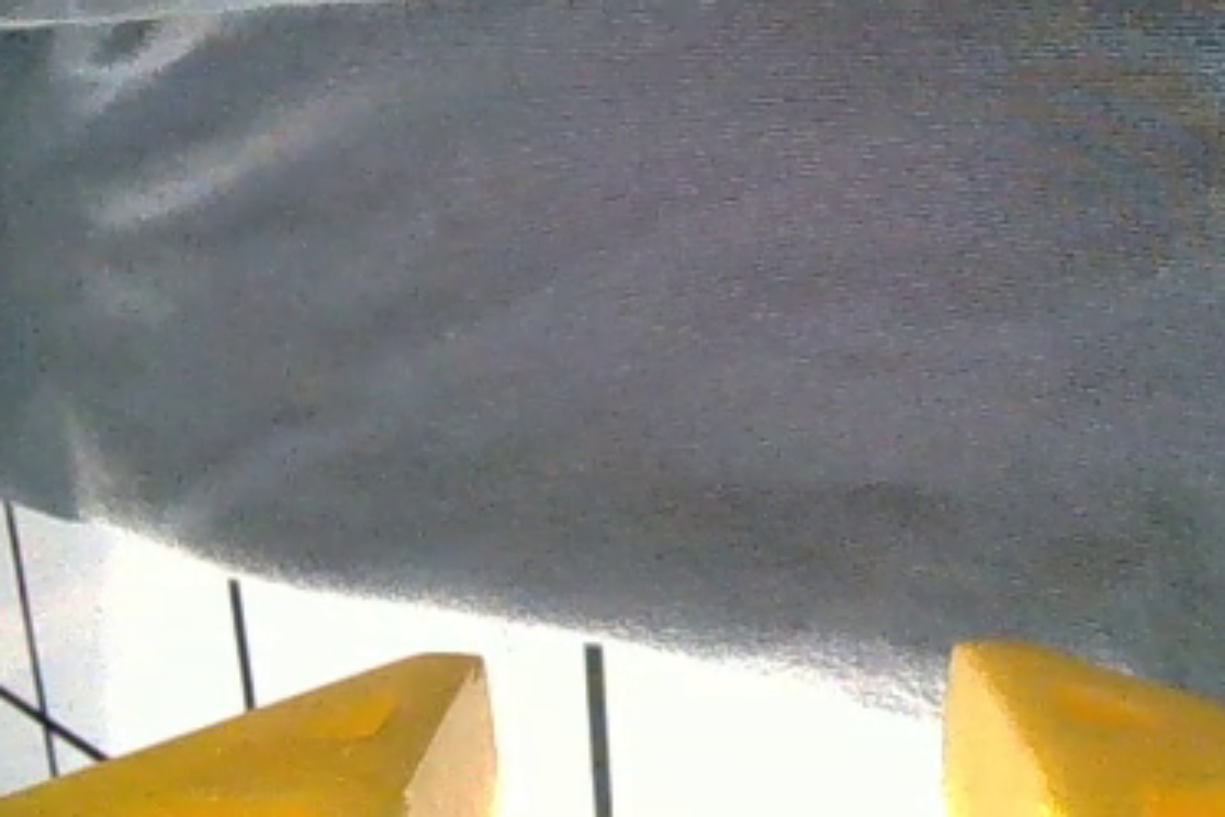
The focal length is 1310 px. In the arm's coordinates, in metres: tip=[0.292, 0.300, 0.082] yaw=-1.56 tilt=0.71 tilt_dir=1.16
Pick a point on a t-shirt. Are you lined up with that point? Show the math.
T-shirt: at (795, 93)
Spot straight below the gripper: (1081, 452)
Gap right in the image ≈ -0.037 m
Gap up in the image ≈ 0.038 m
Image right, in the arm's axes = (cos(yaw), sin(yaw)) = (cos(-1.56), sin(-1.56)) = (0.011, -1.000)
Image up, in the arm's axes = (-sin(yaw), cos(yaw)) = (1.000, 0.011)
Move = gap right × image right + gap up × image up = -0.037 × (0.011, -1.000) + 0.038 × (1.000, 0.011) = (0.038, 0.037) m
New position = tip + move = (0.292, 0.300) + (0.038, 0.037) = (0.330, 0.337) m
Length of the move = √(0.038² + 0.037²) = 0.053 m
Lined up (within 0.02 m)? 0.053 ≥ 0.02, so no
